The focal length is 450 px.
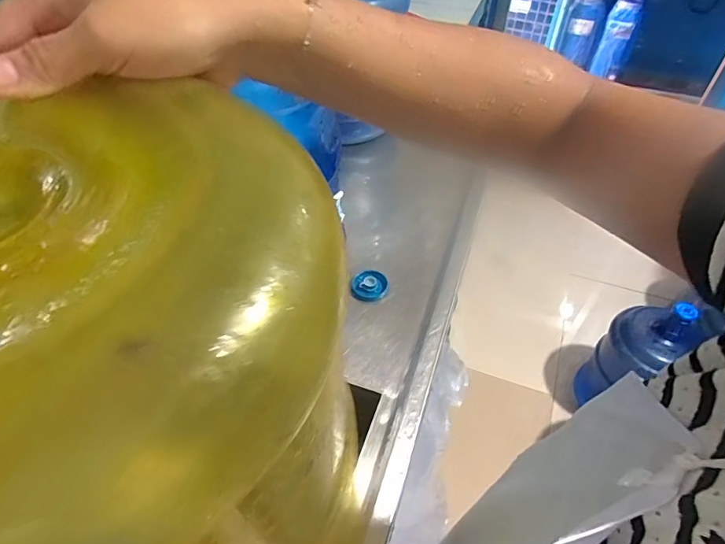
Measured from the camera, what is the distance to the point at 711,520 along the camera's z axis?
0.192 meters

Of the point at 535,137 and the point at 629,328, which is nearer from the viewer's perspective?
the point at 535,137

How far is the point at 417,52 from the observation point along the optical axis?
0.855ft

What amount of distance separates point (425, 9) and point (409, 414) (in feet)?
4.972

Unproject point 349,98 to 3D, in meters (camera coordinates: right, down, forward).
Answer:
(-0.007, -0.101, 0.267)

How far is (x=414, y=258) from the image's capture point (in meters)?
0.764

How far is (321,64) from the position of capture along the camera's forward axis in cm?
24.3

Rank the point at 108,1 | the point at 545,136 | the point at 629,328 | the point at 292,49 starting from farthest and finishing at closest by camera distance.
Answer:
1. the point at 629,328
2. the point at 545,136
3. the point at 292,49
4. the point at 108,1

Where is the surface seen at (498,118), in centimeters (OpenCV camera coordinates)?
(8.5, -9.5, 28.3)

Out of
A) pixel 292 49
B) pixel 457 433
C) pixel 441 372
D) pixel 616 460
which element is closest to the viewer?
pixel 292 49

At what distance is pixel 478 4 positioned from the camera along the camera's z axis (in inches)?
62.81

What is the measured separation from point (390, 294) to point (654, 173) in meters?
0.486

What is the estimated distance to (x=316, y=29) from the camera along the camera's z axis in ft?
0.758

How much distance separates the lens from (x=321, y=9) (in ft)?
0.751

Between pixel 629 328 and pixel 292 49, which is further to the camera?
pixel 629 328

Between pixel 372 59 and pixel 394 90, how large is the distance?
2.2 centimetres

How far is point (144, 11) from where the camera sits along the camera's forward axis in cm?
19.8

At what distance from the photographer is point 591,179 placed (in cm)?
28.8

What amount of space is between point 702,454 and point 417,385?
16.02 inches

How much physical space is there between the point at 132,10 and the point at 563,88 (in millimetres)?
239

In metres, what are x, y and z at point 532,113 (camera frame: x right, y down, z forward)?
(0.106, -0.098, 0.282)

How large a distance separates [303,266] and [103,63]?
137 millimetres
